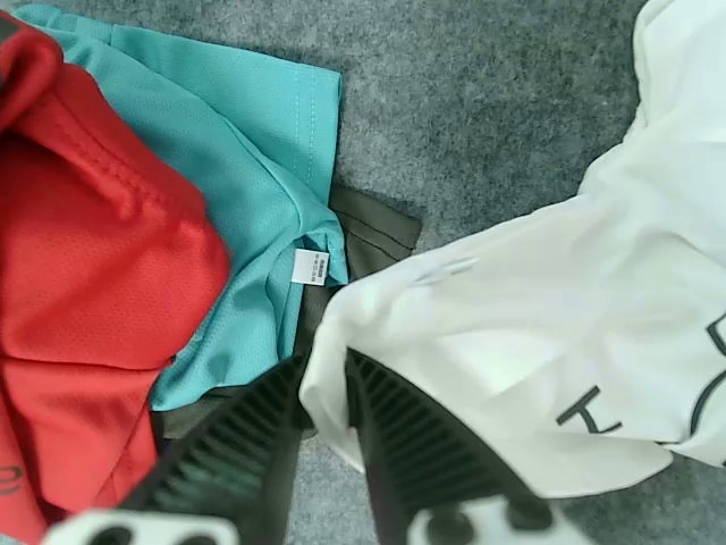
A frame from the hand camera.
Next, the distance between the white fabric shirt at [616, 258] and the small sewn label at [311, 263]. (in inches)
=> roughly 4.3 in
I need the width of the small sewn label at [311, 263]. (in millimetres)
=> roughly 14 mm
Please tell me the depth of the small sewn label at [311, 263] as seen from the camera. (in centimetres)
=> roughly 20.0 cm
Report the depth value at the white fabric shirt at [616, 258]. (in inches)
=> roughly 7.0 in
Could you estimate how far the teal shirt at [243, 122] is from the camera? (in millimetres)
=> roughly 206 mm
